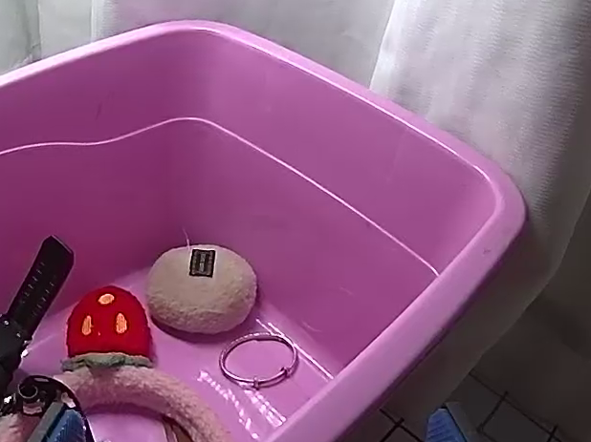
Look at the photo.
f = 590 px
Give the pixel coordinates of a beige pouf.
(203, 290)
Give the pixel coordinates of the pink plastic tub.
(482, 199)
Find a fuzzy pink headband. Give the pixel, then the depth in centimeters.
(176, 400), 33.8 cm
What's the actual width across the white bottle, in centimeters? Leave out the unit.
not in frame
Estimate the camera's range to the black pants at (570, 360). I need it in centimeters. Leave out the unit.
not in view
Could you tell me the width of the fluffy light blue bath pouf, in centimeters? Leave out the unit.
not in the image
